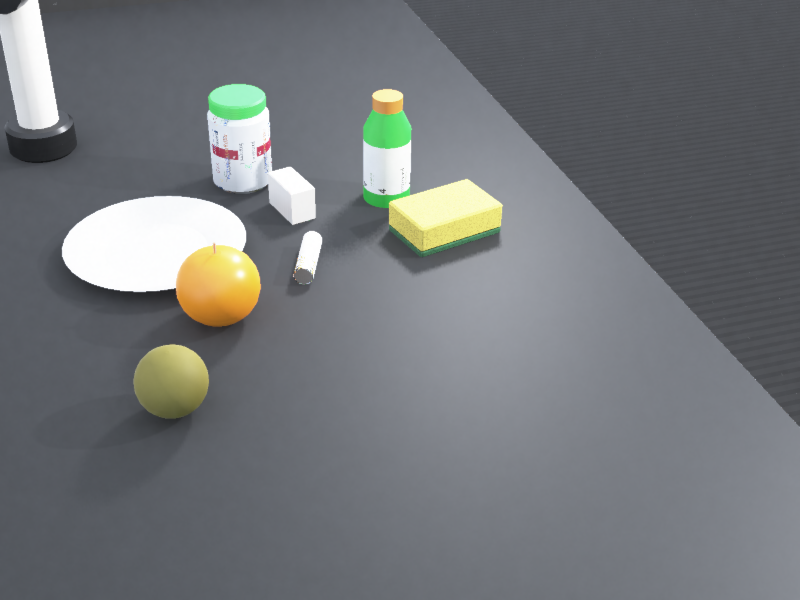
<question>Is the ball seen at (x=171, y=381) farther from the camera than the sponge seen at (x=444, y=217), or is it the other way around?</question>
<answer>Of the ball seen at (x=171, y=381) and the sponge seen at (x=444, y=217), the more distant from the viewpoint is the sponge.</answer>
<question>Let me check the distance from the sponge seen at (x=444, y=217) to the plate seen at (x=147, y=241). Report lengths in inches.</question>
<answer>distance from the sponge seen at (x=444, y=217) to the plate seen at (x=147, y=241) is roughly 11.3 in</answer>
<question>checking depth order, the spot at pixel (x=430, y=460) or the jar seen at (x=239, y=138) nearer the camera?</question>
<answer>Comparing how far the spot at pixel (x=430, y=460) and the jar seen at (x=239, y=138) are from the camera, the nearer is the spot at pixel (x=430, y=460).</answer>
